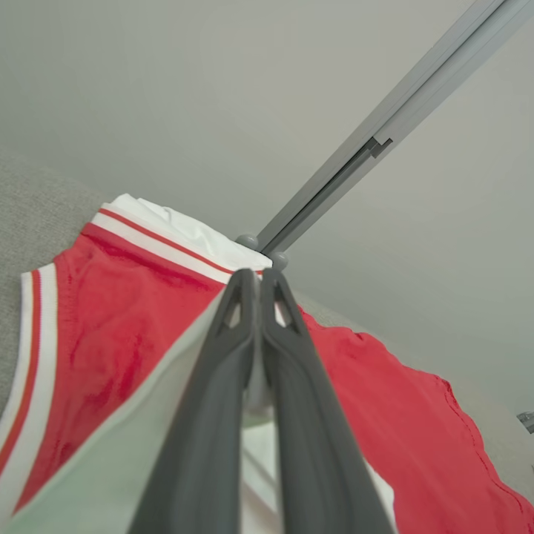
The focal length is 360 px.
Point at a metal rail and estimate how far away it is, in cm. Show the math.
Position in the image: (386, 133)
Edge pixels: (378, 104), (408, 134)
Size in the image = √((408 − 378)² + (134 − 104)²) = 42 px
Actual size ≈ 6.4 cm
Distance = focal length × actual size / size in the image = 360 × 6.4 / 42 = 54.9 cm
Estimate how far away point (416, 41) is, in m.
0.46
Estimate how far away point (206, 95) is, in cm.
48.9
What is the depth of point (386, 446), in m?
0.26
